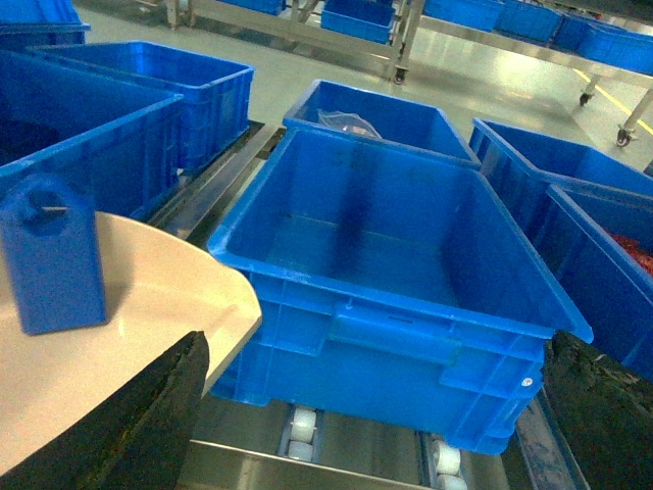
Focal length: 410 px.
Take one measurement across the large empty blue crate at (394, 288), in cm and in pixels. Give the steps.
Actual size ≈ 31.2 cm
Edge pixels: (209, 250), (588, 329)
Size in the image = √((588 − 209)² + (329 − 250)²) = 387 px
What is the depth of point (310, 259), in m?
0.644
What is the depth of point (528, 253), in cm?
44.1
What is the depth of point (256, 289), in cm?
32.0
